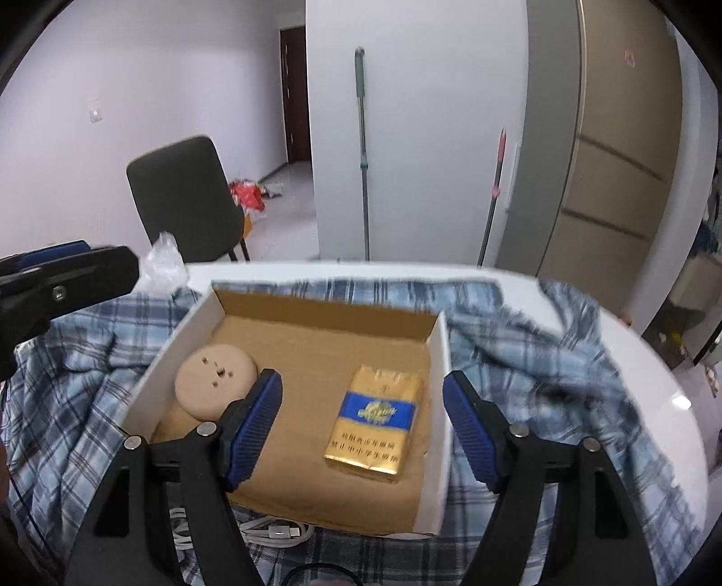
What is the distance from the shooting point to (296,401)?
0.22 meters

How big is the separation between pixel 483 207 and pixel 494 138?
1.122ft

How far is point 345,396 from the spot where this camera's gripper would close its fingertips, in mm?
86

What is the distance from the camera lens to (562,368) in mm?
187

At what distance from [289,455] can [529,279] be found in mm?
384

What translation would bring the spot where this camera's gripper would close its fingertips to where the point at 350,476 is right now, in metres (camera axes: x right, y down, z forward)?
(-0.007, 0.089, 0.041)

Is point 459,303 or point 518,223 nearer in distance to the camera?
point 459,303

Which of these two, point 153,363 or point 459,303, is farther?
point 459,303

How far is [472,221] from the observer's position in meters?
1.22

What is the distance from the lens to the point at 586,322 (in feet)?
0.85

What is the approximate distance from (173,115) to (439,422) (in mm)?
2424

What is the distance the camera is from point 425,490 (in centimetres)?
15.1

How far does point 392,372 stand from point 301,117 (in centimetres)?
400.3

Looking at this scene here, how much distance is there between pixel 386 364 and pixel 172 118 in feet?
7.68

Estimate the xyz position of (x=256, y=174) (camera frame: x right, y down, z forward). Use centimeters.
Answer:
(-121.5, -149.8, 288.4)

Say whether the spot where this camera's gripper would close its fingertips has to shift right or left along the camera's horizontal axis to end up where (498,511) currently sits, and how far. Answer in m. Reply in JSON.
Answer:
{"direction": "right", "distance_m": 0.030}

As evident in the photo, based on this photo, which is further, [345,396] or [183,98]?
[183,98]

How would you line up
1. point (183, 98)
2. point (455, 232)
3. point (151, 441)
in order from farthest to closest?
1. point (183, 98)
2. point (455, 232)
3. point (151, 441)

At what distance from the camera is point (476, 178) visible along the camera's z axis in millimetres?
1085

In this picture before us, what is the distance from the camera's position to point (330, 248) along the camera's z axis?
145.4cm

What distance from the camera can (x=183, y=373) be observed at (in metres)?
0.21

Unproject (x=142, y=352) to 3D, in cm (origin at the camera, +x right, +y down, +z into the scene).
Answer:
(-23.1, 5.5, 22.5)

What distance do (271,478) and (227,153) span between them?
2900 mm

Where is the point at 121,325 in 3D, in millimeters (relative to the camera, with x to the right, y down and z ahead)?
(-268, 27, 225)

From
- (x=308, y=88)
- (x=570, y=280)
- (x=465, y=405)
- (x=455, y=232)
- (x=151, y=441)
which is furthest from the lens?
(x=455, y=232)

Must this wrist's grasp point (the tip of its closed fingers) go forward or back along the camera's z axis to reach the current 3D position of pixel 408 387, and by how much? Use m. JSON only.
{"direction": "forward", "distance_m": 0.077}

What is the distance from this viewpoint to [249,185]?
2.12m
